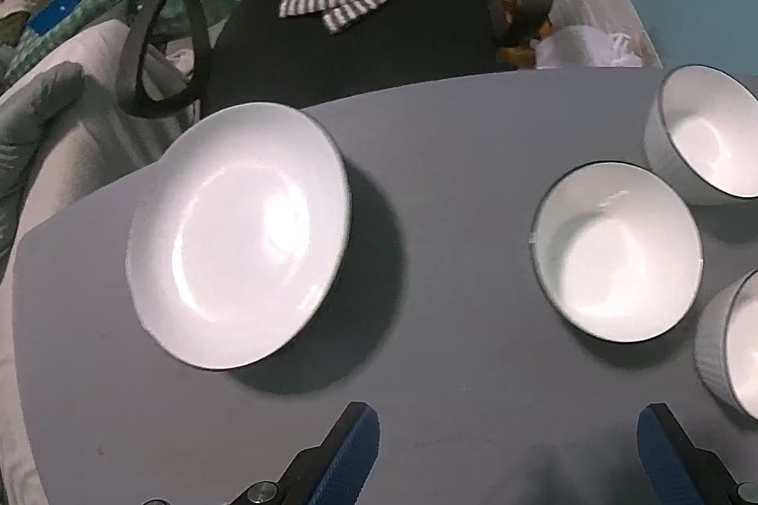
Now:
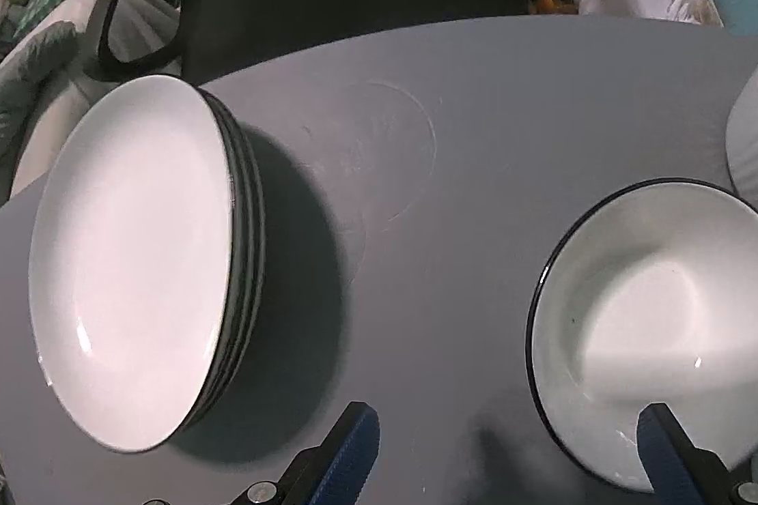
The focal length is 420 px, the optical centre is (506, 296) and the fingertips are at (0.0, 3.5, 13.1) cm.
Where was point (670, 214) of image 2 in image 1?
[604, 187]
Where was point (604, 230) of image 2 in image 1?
[563, 202]
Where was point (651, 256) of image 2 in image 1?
[597, 216]
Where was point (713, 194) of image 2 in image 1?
[628, 170]
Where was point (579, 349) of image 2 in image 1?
[559, 277]
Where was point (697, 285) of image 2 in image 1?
[631, 232]
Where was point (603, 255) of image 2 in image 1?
[565, 219]
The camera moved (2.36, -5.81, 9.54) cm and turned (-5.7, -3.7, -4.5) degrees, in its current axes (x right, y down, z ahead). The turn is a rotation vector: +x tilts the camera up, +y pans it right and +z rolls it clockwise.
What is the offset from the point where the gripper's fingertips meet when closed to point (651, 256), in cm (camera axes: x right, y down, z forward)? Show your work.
Match in image 1: (597, 216)
Lens distortion: small
With the camera's turn undone = (597, 216) rotated by (5.7, 3.7, 4.5) degrees = (636, 179)
Shift in y = 179 − 256 = -77 px
Pixels from centre = 179 − 296 = -117 px
Depth = (focal length × move down − pixels from centre × move ahead) ÷ shift = (420 × (-5.81) − (-117) × 9.54) ÷ (-77) = (-2440.2 − (-1116.18)) ÷ (-77) = -1324.02 ÷ (-77) = 17.2 cm
Right of the camera ≈ 6.2 cm
Down from the camera ≈ -1.7 cm
From the fingertips = (right, down, depth) − fingertips = (6.2, -1.7, 17.2) − (0.0, 3.5, 13.1) = (6.2, -5.2, 4.1) cm
Would the fingertips close on that exact spot? no
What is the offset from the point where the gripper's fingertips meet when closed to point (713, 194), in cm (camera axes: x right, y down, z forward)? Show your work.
Match in image 1: (628, 170)
Lens distortion: significant, but it mostly cancels in the depth
With the camera's turn undone = (628, 170) rotated by (5.7, 3.7, 4.5) degrees = (675, 131)
Shift in y = 131 − 194 = -63 px
Pixels from centre = 131 − 296 = -165 px
Depth = (focal length × move down − pixels from centre × move ahead) ÷ shift = (420 × (-5.81) − (-165) × 9.54) ÷ (-63) = (-2440.2 − (-1574.1)) ÷ (-63) = -866.1 ÷ (-63) = 13.7 cm
Right of the camera ≈ 7.5 cm
Down from the camera ≈ -3.8 cm
From the fingertips = (right, down, depth) − fingertips = (7.5, -3.8, 13.7) − (0.0, 3.5, 13.1) = (7.5, -7.3, 0.6) cm
Would the fingertips close on that exact spot? no
